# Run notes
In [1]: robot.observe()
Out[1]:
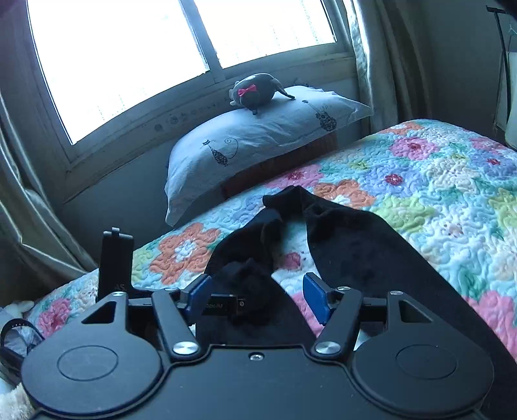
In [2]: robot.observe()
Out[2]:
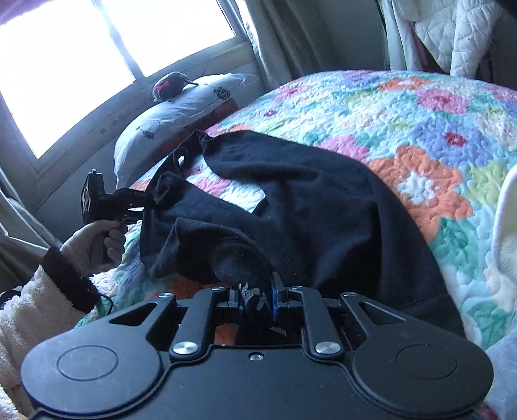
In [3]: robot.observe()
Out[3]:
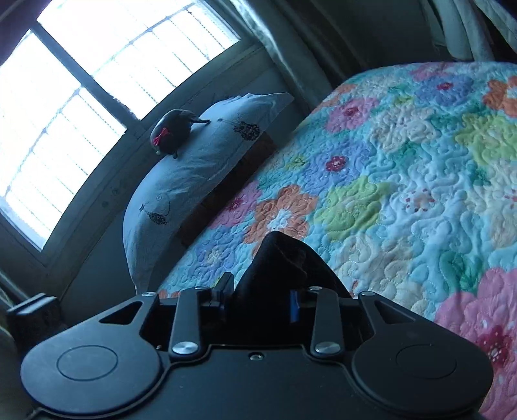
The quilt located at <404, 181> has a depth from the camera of 30.7 cm.
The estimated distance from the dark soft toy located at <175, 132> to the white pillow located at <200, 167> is 16.3 cm.
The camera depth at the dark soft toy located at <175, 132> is 64.9 cm.
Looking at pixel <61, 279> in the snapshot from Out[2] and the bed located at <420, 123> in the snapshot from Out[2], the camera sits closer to pixel <61, 279> in the snapshot from Out[2].
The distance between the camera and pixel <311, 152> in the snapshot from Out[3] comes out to 53.4 cm.
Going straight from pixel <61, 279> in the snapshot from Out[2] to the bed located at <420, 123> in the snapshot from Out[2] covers 69.6 cm.
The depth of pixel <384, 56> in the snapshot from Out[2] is 93.9 cm.
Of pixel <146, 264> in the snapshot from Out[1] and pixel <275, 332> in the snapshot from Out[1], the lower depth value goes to pixel <275, 332> in the snapshot from Out[1].
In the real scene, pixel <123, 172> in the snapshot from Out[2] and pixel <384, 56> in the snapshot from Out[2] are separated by 140.8 cm, point to point.
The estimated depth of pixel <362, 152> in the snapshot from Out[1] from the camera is 62.8 cm.
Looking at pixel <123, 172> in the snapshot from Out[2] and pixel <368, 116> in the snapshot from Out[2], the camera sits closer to pixel <368, 116> in the snapshot from Out[2].
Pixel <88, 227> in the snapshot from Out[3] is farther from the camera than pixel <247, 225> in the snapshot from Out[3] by 27.9 cm.
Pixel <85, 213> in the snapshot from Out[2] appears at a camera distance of 38.1 cm.
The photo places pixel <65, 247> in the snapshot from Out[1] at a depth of 68.7 cm.
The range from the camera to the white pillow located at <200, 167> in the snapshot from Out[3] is 60.8 cm.
